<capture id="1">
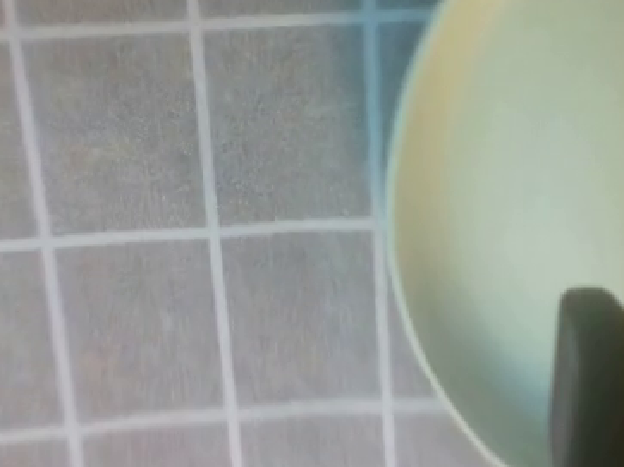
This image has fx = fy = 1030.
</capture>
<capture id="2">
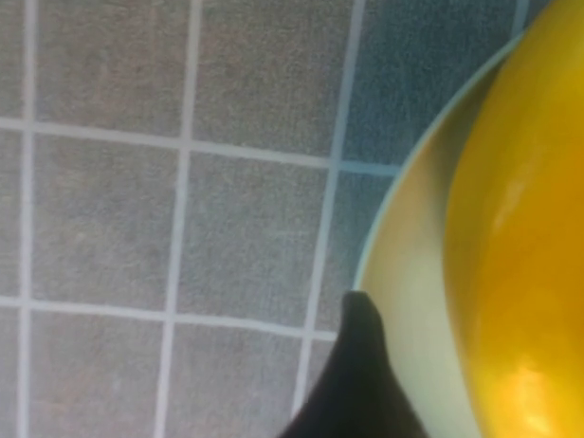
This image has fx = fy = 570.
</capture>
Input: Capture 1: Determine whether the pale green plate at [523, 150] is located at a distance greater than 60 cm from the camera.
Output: no
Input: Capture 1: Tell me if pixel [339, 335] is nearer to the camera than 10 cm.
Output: no
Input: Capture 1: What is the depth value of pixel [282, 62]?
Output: About 26.9 cm from the camera.
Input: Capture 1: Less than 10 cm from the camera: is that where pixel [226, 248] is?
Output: no
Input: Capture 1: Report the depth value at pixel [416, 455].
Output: That's 29.6 cm.
